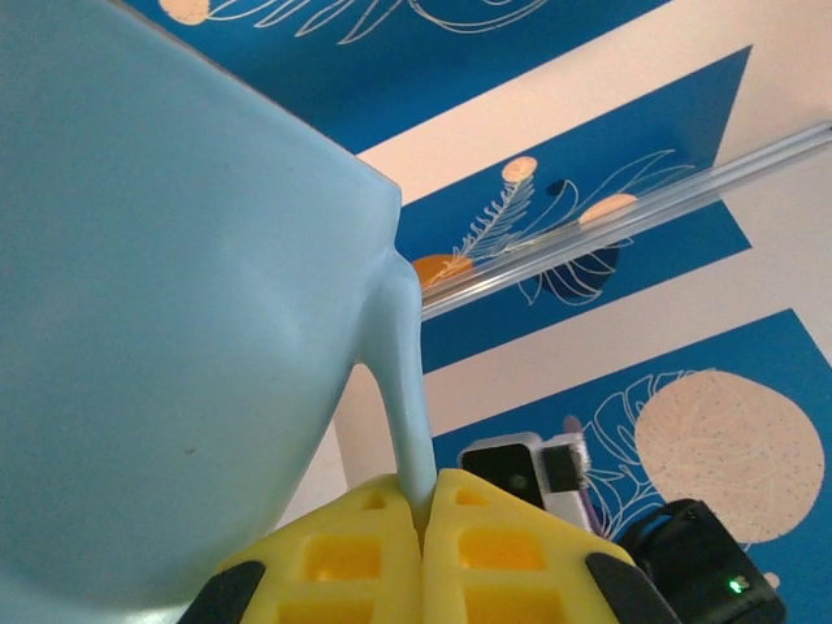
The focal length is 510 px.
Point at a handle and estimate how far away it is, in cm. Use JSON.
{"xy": [391, 347], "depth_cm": 8.4}
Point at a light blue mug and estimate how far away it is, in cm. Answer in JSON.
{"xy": [203, 272], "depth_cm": 7.2}
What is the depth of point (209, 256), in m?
0.07
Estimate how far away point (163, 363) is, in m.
0.07
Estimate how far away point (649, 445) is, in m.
0.77
